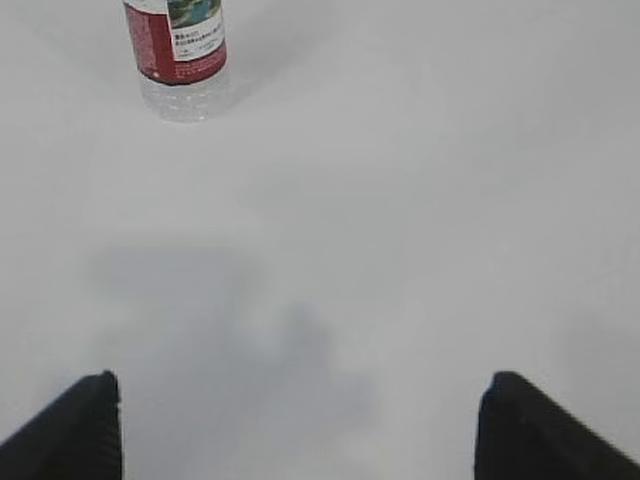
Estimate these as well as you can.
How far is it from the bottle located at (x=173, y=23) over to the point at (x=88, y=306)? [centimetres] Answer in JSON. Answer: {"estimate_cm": 17.6}
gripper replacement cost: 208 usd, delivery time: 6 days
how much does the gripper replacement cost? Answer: 208 usd
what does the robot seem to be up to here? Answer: it might be about to reach for the plastic bottle, though its open gripper isn't touching anything yet.
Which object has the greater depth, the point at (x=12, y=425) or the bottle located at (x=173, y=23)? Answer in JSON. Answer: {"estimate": "bottle located at (x=173, y=23)"}
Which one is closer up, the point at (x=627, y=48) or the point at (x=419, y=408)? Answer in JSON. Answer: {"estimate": "point at (x=419, y=408)"}
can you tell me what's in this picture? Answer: a mostly bare white surface with the lower part of a clear plastic bottle with a red label at the top left, and two dark gripper fingers at the bottom corners.
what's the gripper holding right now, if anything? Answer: nothing, it's empty
